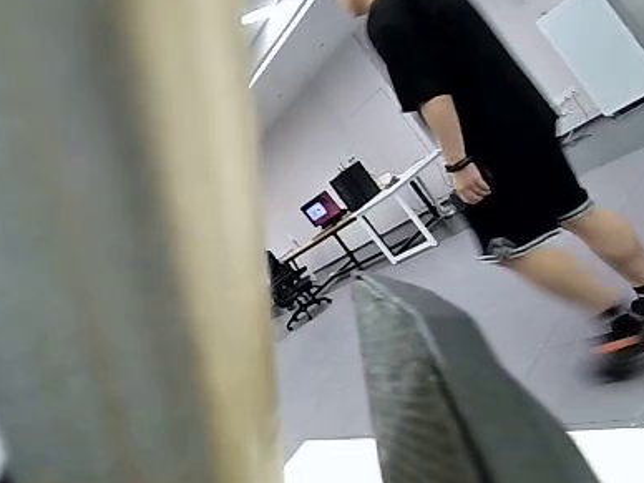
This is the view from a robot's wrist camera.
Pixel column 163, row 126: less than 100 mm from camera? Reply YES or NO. YES
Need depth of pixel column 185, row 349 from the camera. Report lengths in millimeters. 50 mm
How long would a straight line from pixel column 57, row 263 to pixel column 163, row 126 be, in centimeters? 1.6 cm
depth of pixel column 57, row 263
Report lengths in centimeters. 4.3 cm
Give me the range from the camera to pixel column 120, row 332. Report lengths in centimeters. 4.7 cm
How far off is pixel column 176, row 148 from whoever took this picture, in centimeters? 4.4 cm
